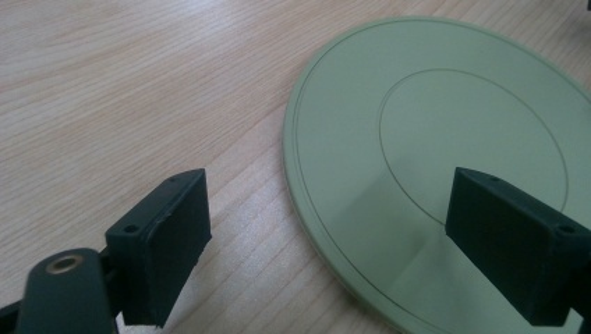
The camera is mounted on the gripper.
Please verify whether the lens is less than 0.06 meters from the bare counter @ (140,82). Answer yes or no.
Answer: No.
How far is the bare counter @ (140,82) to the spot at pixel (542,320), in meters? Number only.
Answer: 0.165
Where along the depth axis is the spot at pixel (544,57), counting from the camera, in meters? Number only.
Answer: 0.167
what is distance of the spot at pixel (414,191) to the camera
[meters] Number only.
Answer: 0.122
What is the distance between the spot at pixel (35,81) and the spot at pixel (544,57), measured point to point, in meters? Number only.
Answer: 0.258
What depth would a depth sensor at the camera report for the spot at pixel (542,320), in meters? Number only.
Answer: 0.067
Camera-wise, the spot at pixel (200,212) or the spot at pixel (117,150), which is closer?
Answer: spot at pixel (200,212)
